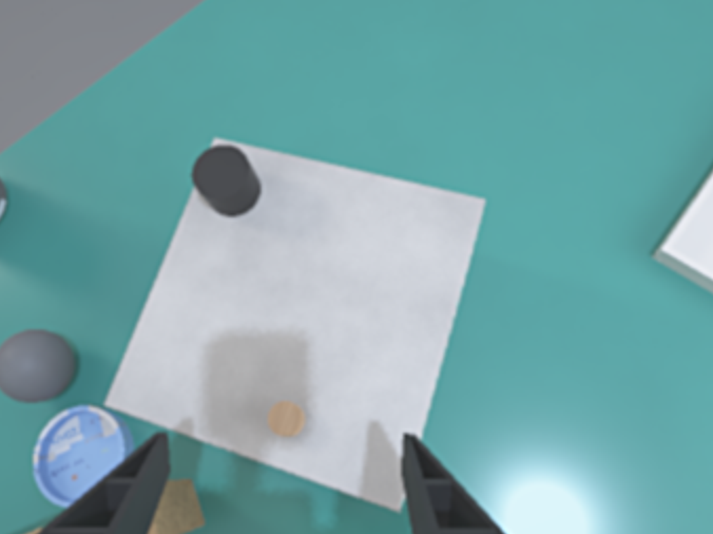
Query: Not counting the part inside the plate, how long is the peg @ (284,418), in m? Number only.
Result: 0.008
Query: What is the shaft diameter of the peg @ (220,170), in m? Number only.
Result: 0.028
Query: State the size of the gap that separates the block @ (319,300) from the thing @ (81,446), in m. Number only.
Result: 0.024
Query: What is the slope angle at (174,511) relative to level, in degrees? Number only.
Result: 90
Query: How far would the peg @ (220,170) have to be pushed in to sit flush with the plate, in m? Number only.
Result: 0.022
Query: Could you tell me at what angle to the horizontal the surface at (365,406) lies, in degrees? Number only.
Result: 0
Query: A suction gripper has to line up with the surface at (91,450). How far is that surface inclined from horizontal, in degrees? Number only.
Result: 0
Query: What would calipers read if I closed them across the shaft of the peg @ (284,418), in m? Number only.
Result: 0.015
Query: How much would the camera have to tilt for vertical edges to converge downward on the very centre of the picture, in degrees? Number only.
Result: 19
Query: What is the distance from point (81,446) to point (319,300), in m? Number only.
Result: 0.179
